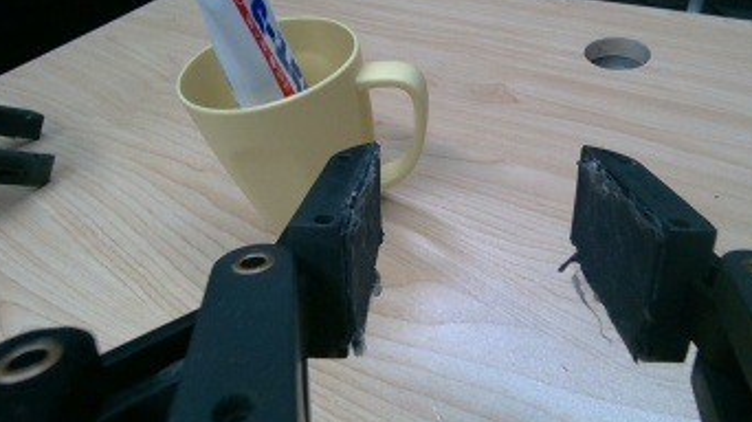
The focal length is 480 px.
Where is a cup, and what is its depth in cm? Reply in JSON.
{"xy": [273, 139], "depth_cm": 20.7}
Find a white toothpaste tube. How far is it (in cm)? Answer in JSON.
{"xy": [249, 45], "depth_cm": 18.8}
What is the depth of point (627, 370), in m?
0.200
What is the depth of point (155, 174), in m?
0.338
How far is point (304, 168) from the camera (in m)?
0.223
